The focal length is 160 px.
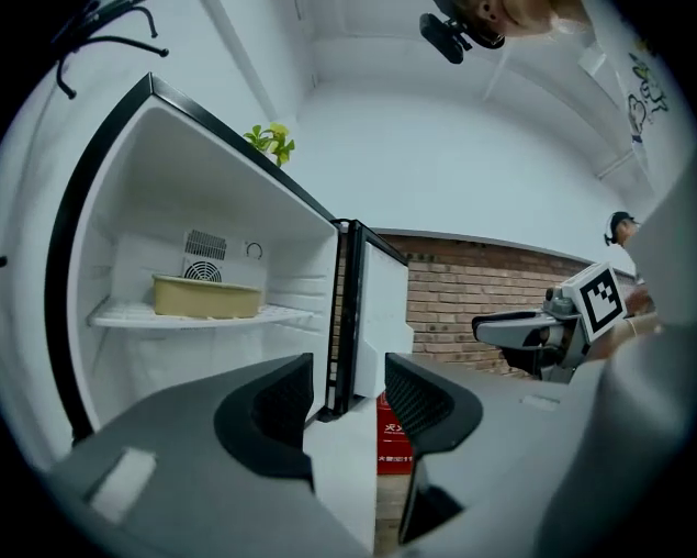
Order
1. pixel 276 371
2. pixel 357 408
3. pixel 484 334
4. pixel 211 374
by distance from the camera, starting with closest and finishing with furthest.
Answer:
pixel 276 371
pixel 484 334
pixel 211 374
pixel 357 408

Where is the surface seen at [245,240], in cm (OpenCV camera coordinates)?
(-25.5, -9.6, 36.5)

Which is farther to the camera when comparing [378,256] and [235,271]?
[378,256]

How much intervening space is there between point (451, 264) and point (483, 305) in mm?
328

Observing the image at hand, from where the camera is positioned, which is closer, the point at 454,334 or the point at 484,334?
the point at 484,334

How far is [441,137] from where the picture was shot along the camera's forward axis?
0.835 metres

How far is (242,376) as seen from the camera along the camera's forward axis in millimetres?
77

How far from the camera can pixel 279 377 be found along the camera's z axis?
8.2 cm

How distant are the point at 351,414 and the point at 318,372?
0.158 metres

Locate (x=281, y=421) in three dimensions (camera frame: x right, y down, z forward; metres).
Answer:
(-0.040, 0.085, 0.077)

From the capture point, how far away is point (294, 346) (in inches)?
14.71

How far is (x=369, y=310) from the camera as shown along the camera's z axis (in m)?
0.406

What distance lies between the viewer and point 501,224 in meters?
0.743

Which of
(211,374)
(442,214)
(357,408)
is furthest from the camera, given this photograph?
(442,214)

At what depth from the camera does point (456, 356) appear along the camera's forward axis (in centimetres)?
81.6

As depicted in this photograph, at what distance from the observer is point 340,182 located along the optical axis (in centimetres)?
87.8

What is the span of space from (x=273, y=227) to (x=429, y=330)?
0.906m

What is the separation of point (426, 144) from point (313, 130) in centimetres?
80.9

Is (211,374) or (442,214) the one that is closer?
(211,374)

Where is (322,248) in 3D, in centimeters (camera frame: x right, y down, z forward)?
(-6.0, -6.9, 37.2)

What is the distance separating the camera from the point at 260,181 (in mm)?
192

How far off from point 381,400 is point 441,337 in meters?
0.476

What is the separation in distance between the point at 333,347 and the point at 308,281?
0.160m
